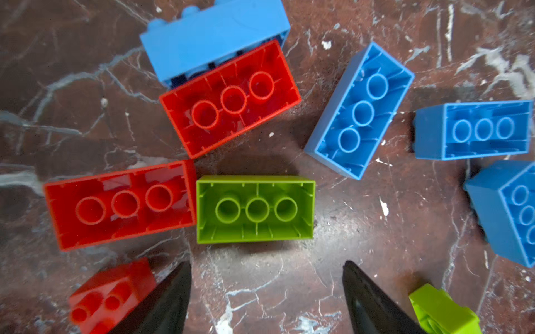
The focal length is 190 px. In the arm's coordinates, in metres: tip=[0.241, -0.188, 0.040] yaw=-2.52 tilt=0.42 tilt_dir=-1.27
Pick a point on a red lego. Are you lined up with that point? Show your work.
Red lego: pixel (121, 204)
Going straight down, the gripper lands at: (257, 243)
Error right in the image ≈ -0.072 m
Error up in the image ≈ 0.033 m
Image right, in the arm's axes = (cos(yaw), sin(yaw)) = (cos(-2.52), sin(-2.52)) = (-0.813, -0.582)
Image up, in the arm's axes = (-sin(yaw), cos(yaw)) = (0.582, -0.813)
Move = error right * image right + error up * image up = -0.072 * (-0.813, -0.582) + 0.033 * (0.582, -0.813) = (0.078, 0.015) m
New position = tip + move = (0.241, -0.188) + (0.078, 0.015) = (0.319, -0.173) m
Distance to move = sqrt(0.078^2 + 0.015^2) = 0.079 m
Lined up (within 0.02 m)? 0.079 >= 0.02, so no
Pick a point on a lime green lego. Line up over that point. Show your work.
Lime green lego: pixel (255, 209)
Going straight down, the gripper lands at: (257, 243)
Error right in the image ≈ -0.004 m
Error up in the image ≈ 0.026 m
Image right, in the arm's axes = (cos(yaw), sin(yaw)) = (cos(-2.52), sin(-2.52)) = (-0.813, -0.582)
Image up, in the arm's axes = (-sin(yaw), cos(yaw)) = (0.582, -0.813)
Move = error right * image right + error up * image up = -0.004 * (-0.813, -0.582) + 0.026 * (0.582, -0.813) = (0.018, -0.019) m
New position = tip + move = (0.241, -0.188) + (0.018, -0.019) = (0.259, -0.207) m
Distance to move = sqrt(0.018^2 + (-0.019)^2) = 0.026 m
Already lined up (within 0.02 m)? 0.026 >= 0.02, so no
